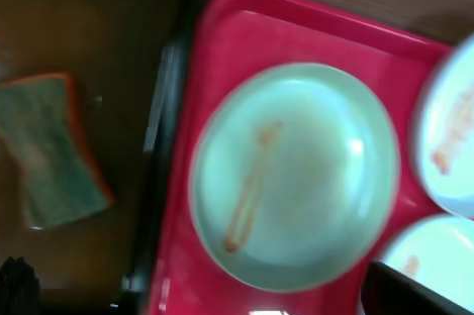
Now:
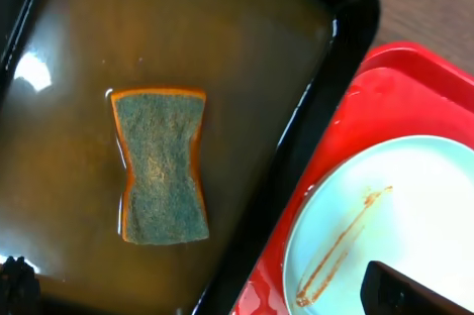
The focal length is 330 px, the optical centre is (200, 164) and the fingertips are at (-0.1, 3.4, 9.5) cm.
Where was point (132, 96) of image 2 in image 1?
out of view
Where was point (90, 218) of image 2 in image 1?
out of view
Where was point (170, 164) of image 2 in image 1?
[50, 146]
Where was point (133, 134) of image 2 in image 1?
[4, 127]
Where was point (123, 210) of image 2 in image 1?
[21, 200]
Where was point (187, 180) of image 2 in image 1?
[73, 157]
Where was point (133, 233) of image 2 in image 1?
[34, 219]
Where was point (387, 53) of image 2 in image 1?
out of view
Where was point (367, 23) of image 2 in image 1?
out of view
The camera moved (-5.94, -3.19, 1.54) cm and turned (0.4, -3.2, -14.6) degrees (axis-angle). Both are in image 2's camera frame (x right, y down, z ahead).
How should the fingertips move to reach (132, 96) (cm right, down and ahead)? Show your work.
Match in image 1: out of view, so can't triangulate
Estimated depth: about 18.0 cm
Right of the camera = (x - centre x) * depth / focal length = (132 - 200) * 18.0 / 330 = -3.7 cm
Down from the camera = (y - centre y) * depth / focal length = (96 - 164) * 18.0 / 330 = -3.7 cm
From the fingertips = (right, down, depth) - fingertips = (-3.7, -3.7, 18.0) - (-0.1, 3.4, 9.5) = (-3.6, -7.1, 8.5) cm
If I closed now, would that point be between the fingertips? no
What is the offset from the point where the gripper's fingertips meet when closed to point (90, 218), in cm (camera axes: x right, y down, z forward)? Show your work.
Match in image 1: out of view, so can't triangulate
Estimated depth: about 22.1 cm
Right of the camera = (x - centre x) * depth / focal length = (90 - 200) * 22.1 / 330 = -7.4 cm
Down from the camera = (y - centre y) * depth / focal length = (218 - 164) * 22.1 / 330 = 3.6 cm
From the fingertips = (right, down, depth) - fingertips = (-7.4, 3.6, 22.1) - (-0.1, 3.4, 9.5) = (-7.3, 0.2, 12.6) cm
If I closed now, would that point be between the fingertips? no
